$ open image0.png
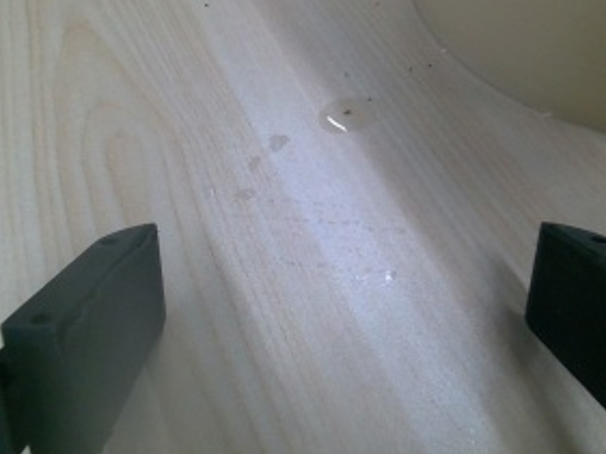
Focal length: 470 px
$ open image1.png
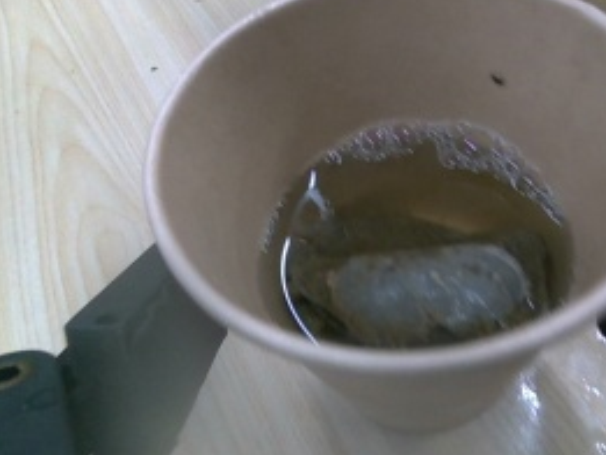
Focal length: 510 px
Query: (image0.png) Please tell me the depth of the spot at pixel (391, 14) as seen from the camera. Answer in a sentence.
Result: The distance between the camera and the spot at pixel (391, 14) comes out to 5.9in.
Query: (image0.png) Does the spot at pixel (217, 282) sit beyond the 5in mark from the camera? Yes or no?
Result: no
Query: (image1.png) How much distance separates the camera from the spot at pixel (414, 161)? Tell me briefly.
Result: The depth at the spot at pixel (414, 161) is 3.7in.
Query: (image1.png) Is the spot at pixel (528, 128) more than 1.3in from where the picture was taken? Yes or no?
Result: yes
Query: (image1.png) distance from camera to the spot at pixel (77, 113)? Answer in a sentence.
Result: The camera is separated from the spot at pixel (77, 113) by 8.7in.
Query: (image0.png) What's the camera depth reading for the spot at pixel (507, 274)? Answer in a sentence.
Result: From where the picture was taken, the spot at pixel (507, 274) is about 4.2in away.
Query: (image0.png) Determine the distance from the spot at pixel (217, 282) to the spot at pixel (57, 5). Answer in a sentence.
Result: Between the spot at pixel (217, 282) and the spot at pixel (57, 5), the distance is 4.6in.
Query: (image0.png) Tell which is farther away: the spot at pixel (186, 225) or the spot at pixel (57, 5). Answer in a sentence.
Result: Of the spot at pixel (186, 225) and the spot at pixel (57, 5), the more distant from the viewpoint is the spot at pixel (57, 5).
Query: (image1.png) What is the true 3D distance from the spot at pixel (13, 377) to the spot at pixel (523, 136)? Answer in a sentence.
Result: The distance from the spot at pixel (13, 377) to the spot at pixel (523, 136) is 3.2in.
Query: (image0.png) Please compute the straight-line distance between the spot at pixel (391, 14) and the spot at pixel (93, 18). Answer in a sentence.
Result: The spot at pixel (391, 14) and the spot at pixel (93, 18) sit about 3.8in from each other.
